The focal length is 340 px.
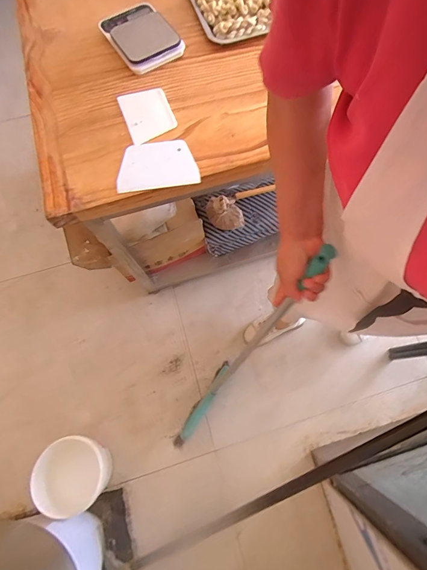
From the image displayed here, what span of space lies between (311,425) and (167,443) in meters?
0.472

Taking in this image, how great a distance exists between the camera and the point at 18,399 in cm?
114.9

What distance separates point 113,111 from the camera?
2.260ft

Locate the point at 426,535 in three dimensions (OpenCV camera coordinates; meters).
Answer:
(0.316, 0.369, 0.500)

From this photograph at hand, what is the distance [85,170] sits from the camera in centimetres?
65.6

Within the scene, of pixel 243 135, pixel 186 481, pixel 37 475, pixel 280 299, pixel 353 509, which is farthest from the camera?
pixel 186 481

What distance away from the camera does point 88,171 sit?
657mm

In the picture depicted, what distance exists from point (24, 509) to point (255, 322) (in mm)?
888

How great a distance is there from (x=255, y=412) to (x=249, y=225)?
2.047 feet

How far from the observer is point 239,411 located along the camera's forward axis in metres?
1.143

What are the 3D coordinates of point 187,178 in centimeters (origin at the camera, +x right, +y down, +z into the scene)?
(-5.0, -20.7, 64.3)

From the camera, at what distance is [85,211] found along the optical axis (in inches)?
25.37

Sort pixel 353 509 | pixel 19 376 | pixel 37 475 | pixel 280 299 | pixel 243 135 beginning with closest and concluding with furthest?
pixel 280 299
pixel 243 135
pixel 353 509
pixel 37 475
pixel 19 376

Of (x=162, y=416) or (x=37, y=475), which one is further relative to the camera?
(x=162, y=416)

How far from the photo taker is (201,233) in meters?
1.087

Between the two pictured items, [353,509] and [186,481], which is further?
[186,481]

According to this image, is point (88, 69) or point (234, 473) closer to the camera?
point (88, 69)

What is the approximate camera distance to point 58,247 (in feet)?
4.338

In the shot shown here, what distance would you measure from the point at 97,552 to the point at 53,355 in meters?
0.580

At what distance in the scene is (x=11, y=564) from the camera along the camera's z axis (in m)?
0.807

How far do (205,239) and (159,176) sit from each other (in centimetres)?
49.4

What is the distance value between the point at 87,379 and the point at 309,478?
2.928 ft

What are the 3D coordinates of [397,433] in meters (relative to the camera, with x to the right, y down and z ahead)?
(0.233, 0.186, 0.422)
